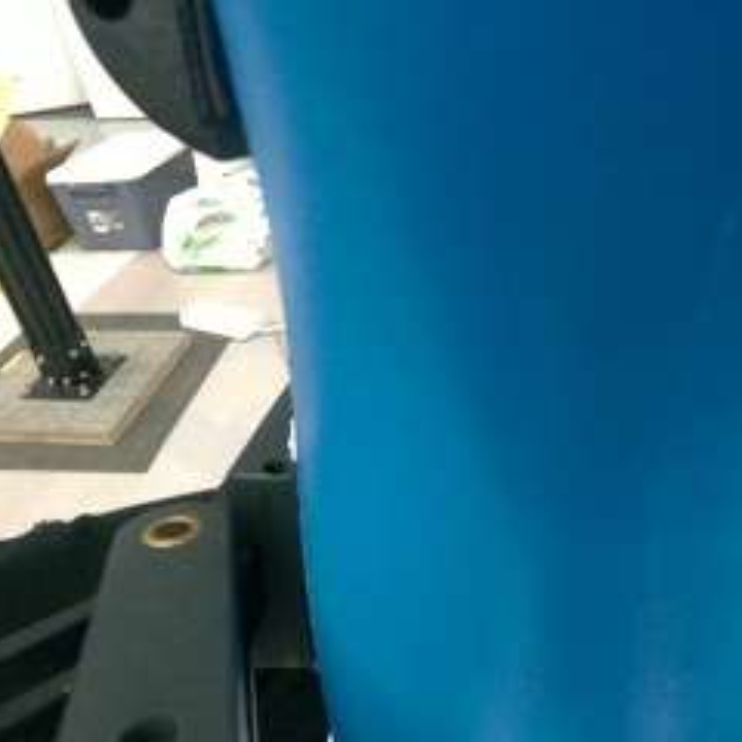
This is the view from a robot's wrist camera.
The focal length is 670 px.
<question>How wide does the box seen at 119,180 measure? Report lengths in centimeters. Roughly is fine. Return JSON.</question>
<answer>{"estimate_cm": 43}</answer>
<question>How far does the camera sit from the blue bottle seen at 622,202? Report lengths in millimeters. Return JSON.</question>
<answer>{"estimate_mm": 41}</answer>
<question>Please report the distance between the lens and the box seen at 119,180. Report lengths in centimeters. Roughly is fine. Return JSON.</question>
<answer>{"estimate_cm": 206}</answer>
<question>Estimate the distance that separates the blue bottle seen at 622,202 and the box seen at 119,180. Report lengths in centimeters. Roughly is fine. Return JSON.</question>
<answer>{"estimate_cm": 234}</answer>
